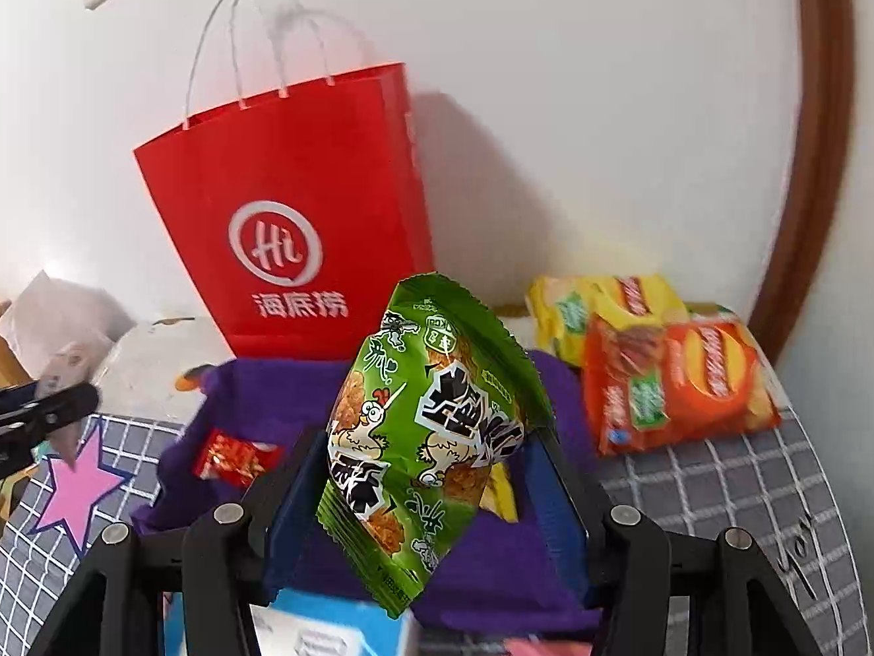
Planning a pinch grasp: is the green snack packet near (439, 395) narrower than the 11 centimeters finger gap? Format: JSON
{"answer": true}
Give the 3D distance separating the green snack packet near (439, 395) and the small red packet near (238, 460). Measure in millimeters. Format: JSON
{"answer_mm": 292}
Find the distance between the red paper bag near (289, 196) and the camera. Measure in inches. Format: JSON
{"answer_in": 11.2}
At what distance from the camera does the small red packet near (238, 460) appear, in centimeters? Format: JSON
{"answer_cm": 31.0}
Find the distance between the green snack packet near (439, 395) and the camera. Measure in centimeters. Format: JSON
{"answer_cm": 9.0}
